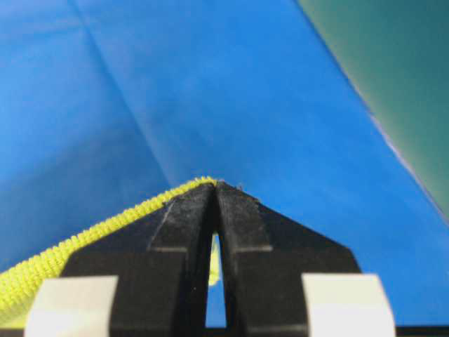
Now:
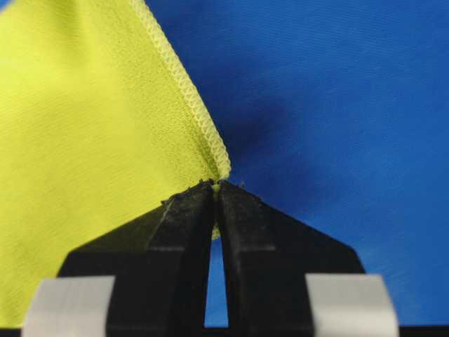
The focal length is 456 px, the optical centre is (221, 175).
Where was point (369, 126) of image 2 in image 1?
hidden
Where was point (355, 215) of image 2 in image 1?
hidden
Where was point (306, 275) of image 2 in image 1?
on the gripper
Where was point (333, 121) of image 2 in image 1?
hidden
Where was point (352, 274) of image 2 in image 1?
on the gripper
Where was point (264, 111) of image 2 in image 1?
hidden
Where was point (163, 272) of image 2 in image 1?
on the gripper
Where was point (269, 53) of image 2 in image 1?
hidden
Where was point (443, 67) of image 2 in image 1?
[372, 209]
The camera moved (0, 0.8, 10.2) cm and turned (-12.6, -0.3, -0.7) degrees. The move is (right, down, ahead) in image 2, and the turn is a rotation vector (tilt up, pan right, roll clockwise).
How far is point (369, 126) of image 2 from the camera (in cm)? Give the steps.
Match in image 1: hidden, so can't triangulate
Depth by eye ≈ 22.9 cm
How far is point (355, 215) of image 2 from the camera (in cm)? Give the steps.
Match in image 1: hidden, so can't triangulate
Depth by eye ≈ 22.2 cm
